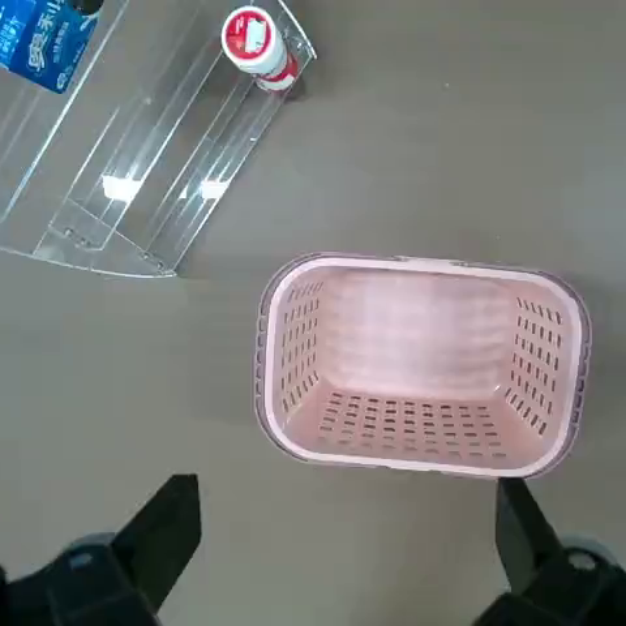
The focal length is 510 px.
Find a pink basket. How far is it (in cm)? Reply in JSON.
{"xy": [406, 364], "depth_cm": 63.4}
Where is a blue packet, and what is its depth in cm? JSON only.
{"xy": [38, 38], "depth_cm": 36.2}
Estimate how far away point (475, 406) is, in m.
0.621
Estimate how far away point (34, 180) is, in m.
0.614
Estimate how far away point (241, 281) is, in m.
0.631
